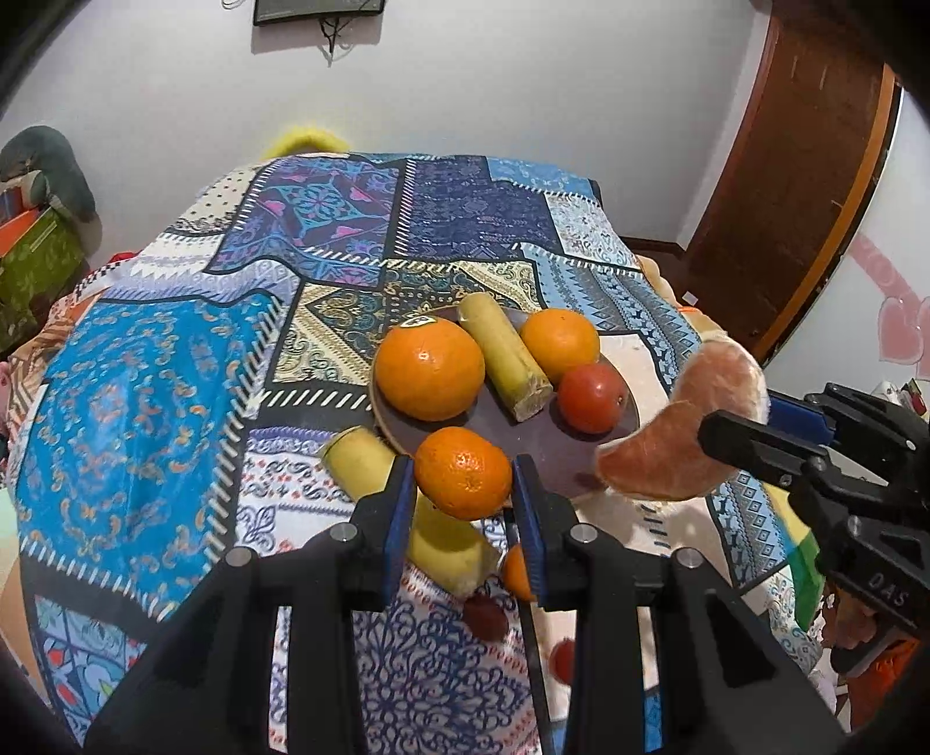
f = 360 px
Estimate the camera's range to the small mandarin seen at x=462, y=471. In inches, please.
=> 4.1 in
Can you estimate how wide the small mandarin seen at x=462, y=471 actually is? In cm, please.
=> 3.3 cm
